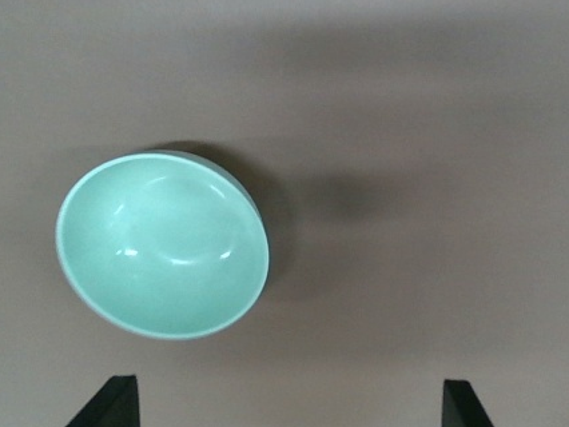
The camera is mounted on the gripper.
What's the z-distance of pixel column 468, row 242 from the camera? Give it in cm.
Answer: 37.3 cm.
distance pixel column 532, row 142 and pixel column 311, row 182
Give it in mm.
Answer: 154 mm.
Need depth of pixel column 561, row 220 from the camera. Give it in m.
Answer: 0.360 m.
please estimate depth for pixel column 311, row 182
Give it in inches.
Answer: 14.4 in.
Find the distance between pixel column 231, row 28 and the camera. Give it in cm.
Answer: 32.5 cm.
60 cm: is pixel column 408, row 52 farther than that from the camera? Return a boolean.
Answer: False
